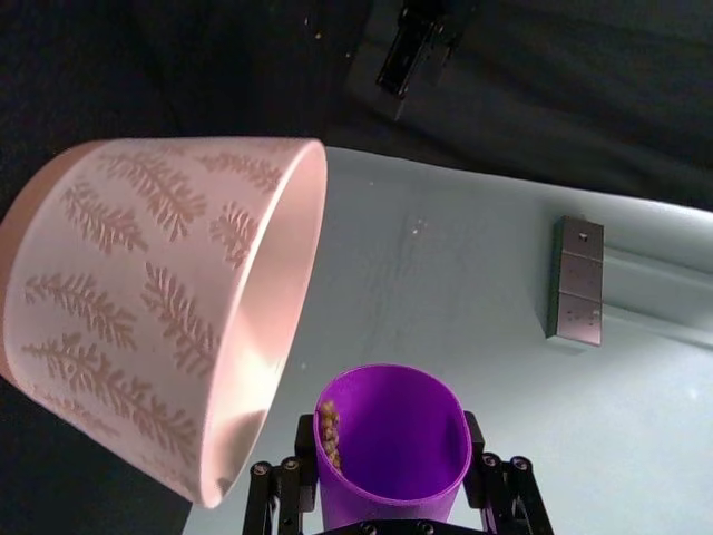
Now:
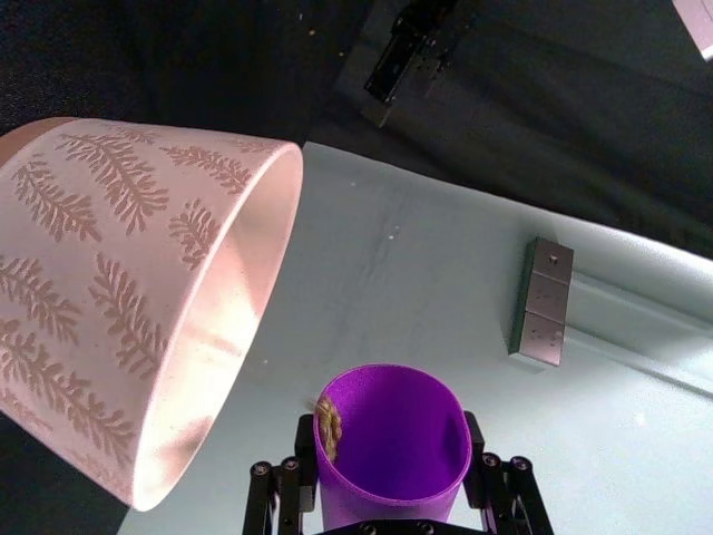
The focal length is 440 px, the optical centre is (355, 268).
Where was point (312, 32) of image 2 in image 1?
[318, 36]
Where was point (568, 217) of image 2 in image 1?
[595, 193]
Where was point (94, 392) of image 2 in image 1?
[155, 395]
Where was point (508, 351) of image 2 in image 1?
[545, 335]
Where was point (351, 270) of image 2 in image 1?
[378, 268]
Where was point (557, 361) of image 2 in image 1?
[598, 341]
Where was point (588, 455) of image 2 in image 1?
[641, 434]
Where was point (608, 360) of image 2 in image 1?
[652, 335]
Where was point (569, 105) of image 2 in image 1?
[585, 78]
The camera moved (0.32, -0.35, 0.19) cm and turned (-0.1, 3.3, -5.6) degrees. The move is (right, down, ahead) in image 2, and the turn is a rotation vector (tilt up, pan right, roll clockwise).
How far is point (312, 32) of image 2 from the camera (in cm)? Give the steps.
In image 1: (318, 36)
Lens distortion: small
With the camera's turn undone = (318, 36) rotated by (0.1, -3.3, 5.6) degrees = (315, 30)
Disparity in x = 315 - 312 = 3 px, too small to triangulate
Depth by eye ≈ 41.5 cm
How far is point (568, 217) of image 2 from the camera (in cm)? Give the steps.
In image 1: (595, 193)
Lens distortion: small
With the camera's turn undone = (595, 193) rotated by (0.1, -3.3, 5.6) degrees = (569, 216)
Disparity in x = 569 - 568 = 1 px, too small to triangulate
Depth by eye ≈ 97.4 cm
